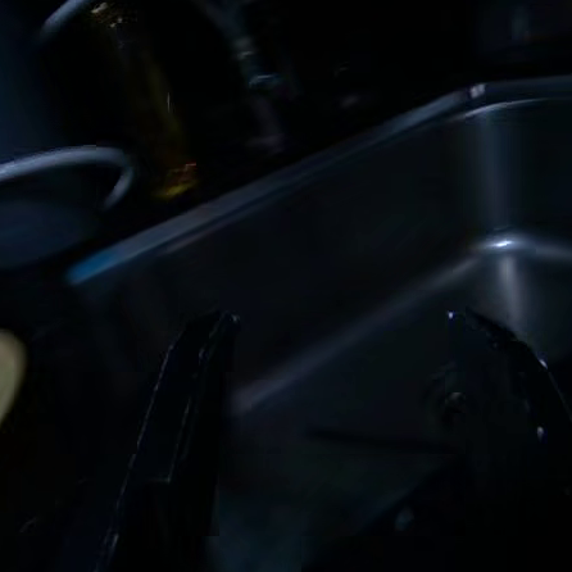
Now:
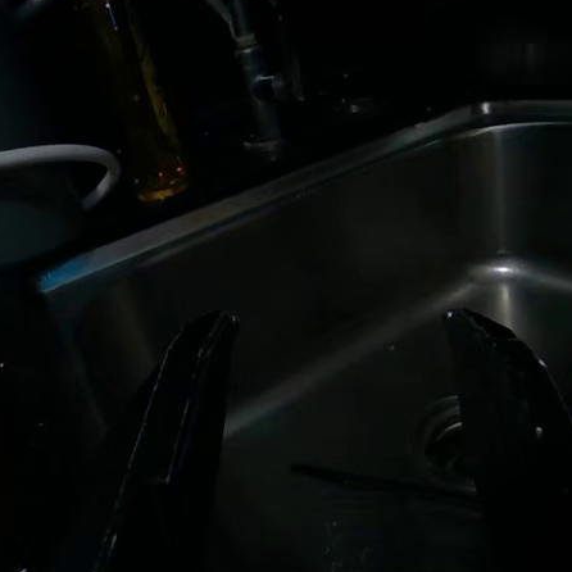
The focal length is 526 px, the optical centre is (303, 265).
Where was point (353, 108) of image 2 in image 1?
[349, 99]
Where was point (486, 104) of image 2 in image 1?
[475, 87]
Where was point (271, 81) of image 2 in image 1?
[268, 80]
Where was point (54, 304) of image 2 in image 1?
[85, 293]
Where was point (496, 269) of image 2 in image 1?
[496, 245]
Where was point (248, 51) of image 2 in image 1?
[245, 55]
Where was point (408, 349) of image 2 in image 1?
[413, 323]
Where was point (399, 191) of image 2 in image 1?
[395, 175]
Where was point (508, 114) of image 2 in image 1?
[498, 95]
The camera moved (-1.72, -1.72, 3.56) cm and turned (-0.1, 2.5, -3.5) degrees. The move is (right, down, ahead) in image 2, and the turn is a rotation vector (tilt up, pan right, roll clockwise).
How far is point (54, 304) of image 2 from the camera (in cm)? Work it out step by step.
In image 1: (85, 293)
Lens distortion: small
Without the rotation = (85, 293) rotated by (0.1, -2.5, 3.5) degrees = (56, 278)
Disparity in y = 278 - 304 = -26 px
Pixels from centre = 278 - 265 = 13 px
Depth = (focal length * move down - pixels from centre * move ahead) / disparity = (526 * (-1.72) - 13 * 3.56) / (-26) = (-904.72 - 46.28) / (-26) = -951 / (-26) = 36.6 cm
